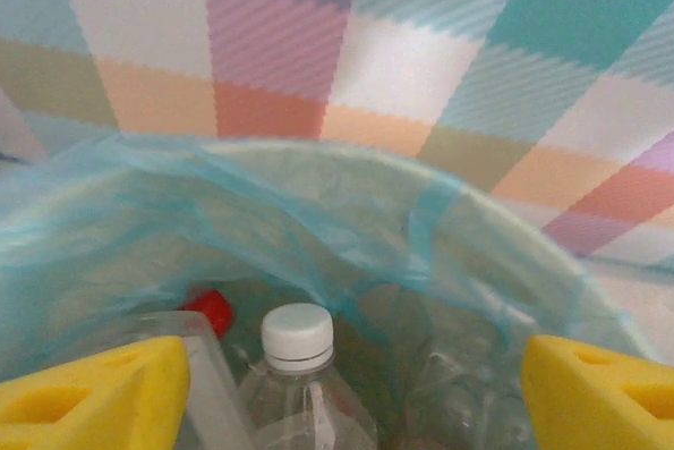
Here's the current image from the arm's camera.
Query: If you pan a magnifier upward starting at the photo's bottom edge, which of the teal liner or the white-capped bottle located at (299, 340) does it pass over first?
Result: The white-capped bottle
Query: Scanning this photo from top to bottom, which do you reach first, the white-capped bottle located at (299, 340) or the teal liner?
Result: The teal liner
